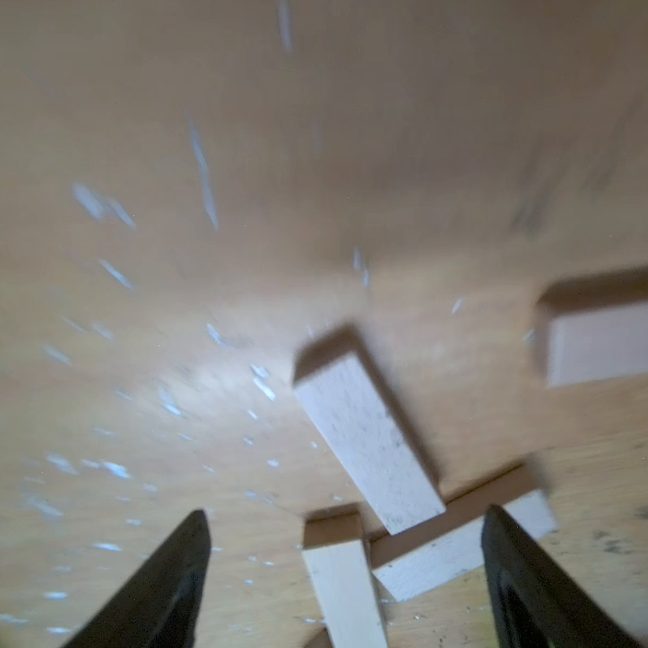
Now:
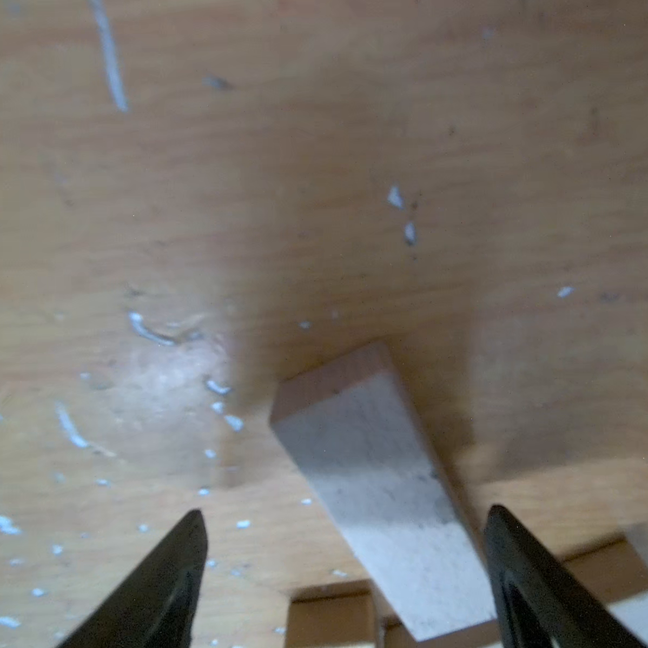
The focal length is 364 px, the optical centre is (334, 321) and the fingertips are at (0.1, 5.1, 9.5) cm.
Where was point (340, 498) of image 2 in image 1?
[334, 432]
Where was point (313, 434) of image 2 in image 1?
[316, 393]
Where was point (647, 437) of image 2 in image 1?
[523, 392]
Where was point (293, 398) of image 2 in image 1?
[305, 373]
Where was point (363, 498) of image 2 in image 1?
[347, 431]
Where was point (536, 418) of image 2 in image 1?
[452, 383]
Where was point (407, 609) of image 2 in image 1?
[382, 509]
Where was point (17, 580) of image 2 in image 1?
[122, 513]
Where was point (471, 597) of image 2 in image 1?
[421, 498]
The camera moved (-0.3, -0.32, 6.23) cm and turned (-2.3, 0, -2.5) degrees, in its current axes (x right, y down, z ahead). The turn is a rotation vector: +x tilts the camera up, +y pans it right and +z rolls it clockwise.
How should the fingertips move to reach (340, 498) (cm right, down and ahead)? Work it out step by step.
In image 1: (334, 432)
Lens distortion: small
Without the rotation = (334, 432) rotated by (2.3, 0, 2.5) degrees = (330, 416)
Disparity in y = 416 - 498 = -82 px
Pixels from centre = 416 - 321 = 95 px
Depth = (focal length * move down - pixels from centre * move ahead) / disparity = (364 * (-0.32) - 95 * 6.23) / (-82) = (-116.48 - 591.85) / (-82) = -708.33 / (-82) = 8.6 cm
Right of the camera ~ 0.1 cm
Down from the camera ~ 3.9 cm
From the fingertips = (right, down, depth) - fingertips = (0.1, 3.9, 8.6) - (0.1, 5.1, 9.5) = (0.0, -1.2, -0.9) cm
Between the fingers? maybe
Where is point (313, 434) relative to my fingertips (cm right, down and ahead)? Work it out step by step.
In image 1: (316, 393)
Lens distortion: small
Without the rotation = (316, 393) rotated by (2.3, 0, 2.5) degrees = (313, 377)
Disparity in y = 377 - 434 = -57 px
Pixels from centre = 377 - 321 = 56 px
Depth = (focal length * move down - pixels from centre * move ahead) / disparity = (364 * (-0.32) - 56 * 6.23) / (-57) = (-116.48 - 348.88) / (-57) = -465.36 / (-57) = 8.2 cm
Right of the camera = (x - centre x) * depth / focal length = (313 - 334) * 8.2 / 364 = -0.5 cm
Down from the camera = (y - centre y) * depth / focal length = (434 - 321) * 8.2 / 364 = 2.5 cm
From the fingertips = (right, down, depth) - fingertips = (-0.5, 2.5, 8.2) - (0.1, 5.1, 9.5) = (-0.6, -2.6, -1.3) cm
Between the fingers? no
